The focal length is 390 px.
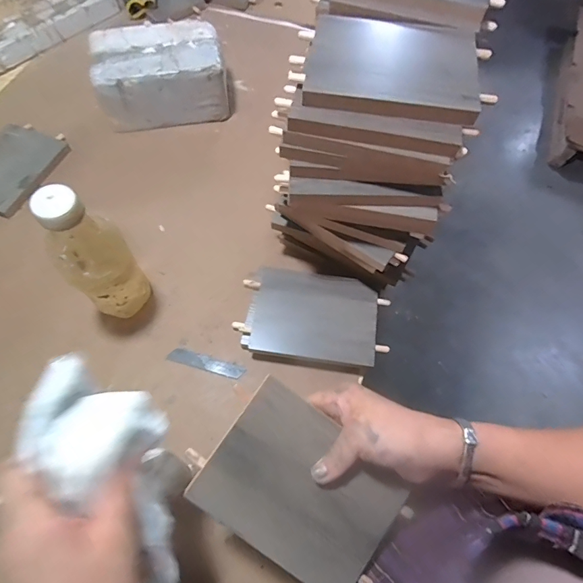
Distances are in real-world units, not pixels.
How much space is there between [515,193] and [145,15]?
5.607 feet

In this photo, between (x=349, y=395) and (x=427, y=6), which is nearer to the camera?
(x=349, y=395)

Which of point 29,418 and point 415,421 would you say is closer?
point 29,418

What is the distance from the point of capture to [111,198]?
0.604 meters

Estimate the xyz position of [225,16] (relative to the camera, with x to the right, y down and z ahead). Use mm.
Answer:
(-138, -575, 811)

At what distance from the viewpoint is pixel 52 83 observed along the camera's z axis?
712 mm

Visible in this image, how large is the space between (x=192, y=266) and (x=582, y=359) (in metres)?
1.503

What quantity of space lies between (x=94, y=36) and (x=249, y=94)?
0.259m

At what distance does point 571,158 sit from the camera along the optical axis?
1.876m

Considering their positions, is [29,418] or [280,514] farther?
[280,514]

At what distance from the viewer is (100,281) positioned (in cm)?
41.9

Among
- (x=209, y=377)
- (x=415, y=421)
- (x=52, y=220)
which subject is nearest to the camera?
(x=415, y=421)

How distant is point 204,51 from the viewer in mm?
611

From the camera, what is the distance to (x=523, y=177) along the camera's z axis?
1.868m

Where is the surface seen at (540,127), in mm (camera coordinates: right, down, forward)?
(1352, -890, 2109)

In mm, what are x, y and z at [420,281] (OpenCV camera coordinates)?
(489, -37, 1474)

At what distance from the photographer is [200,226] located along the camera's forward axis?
0.586 metres

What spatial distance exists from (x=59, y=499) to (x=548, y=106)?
8.923ft

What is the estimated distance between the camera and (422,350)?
1380 mm

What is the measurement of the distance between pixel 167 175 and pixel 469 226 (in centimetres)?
159.2

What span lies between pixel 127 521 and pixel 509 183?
2084 mm

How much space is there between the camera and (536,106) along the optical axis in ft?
7.056

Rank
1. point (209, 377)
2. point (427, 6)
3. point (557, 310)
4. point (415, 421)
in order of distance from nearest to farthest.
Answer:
point (415, 421) < point (427, 6) < point (209, 377) < point (557, 310)
